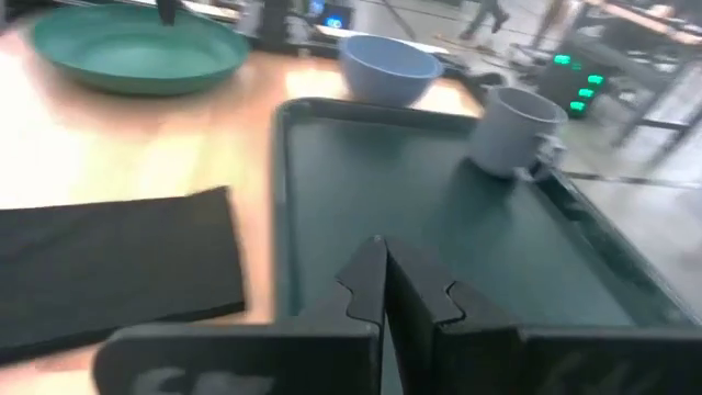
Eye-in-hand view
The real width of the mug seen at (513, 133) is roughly 101 mm.
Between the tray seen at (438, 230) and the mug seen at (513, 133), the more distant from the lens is the mug.
